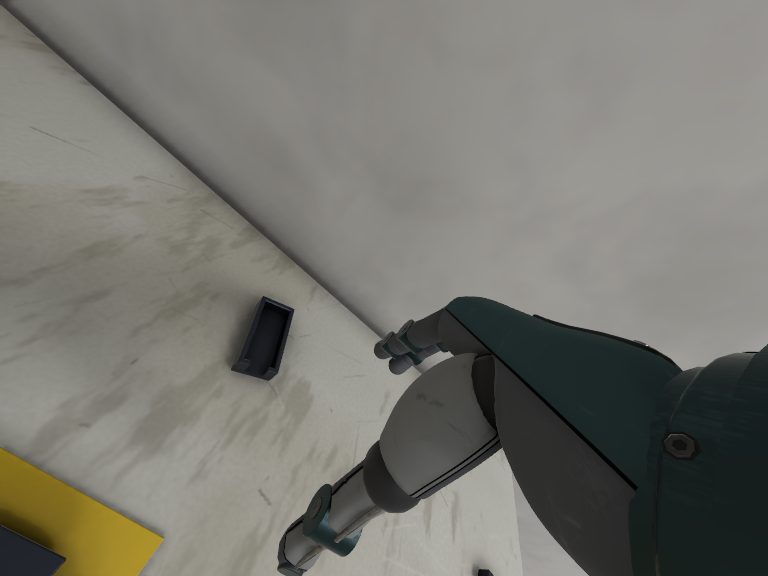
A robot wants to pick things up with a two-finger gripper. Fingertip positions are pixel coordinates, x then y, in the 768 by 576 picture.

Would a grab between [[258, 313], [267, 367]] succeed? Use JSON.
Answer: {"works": false, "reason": "too_narrow"}

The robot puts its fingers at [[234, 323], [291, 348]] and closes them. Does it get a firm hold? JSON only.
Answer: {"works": true}

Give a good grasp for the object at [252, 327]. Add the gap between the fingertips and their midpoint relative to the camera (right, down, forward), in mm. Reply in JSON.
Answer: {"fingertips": [[233, 329], [290, 349]], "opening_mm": 58, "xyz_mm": [-121, 52, 274]}

